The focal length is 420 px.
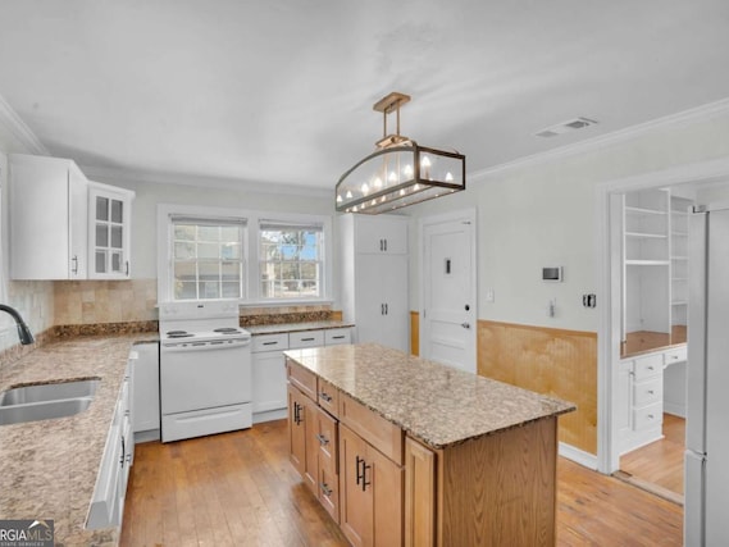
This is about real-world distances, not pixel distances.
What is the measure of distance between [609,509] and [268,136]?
3389 millimetres

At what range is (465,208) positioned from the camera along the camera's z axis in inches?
168

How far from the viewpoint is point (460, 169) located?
2.07 meters

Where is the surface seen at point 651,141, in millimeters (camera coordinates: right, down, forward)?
(1939, -891, 2739)

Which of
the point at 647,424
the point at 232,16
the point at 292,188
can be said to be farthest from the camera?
the point at 292,188

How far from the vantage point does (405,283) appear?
5.10 meters

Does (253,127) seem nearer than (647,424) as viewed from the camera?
Yes

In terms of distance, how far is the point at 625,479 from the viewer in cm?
291

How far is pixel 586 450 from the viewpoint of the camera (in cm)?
315

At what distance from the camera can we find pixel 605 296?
300 cm

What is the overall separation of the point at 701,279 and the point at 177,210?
4.32 m

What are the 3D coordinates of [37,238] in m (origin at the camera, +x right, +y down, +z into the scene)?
(-2.12, -0.23, 2.81)

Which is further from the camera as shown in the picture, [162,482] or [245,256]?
[245,256]

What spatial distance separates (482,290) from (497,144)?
1475 mm

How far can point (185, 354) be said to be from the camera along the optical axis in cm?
377

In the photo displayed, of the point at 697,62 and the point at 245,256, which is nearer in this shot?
the point at 697,62

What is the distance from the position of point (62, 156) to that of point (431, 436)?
12.7 feet

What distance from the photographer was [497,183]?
393 centimetres

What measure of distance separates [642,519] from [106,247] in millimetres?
4293

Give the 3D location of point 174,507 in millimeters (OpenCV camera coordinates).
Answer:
(-1198, 1486, 2698)

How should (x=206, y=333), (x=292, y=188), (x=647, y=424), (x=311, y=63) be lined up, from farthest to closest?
(x=292, y=188)
(x=206, y=333)
(x=647, y=424)
(x=311, y=63)

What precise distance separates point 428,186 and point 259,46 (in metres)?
0.97

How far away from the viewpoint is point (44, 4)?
5.21 feet
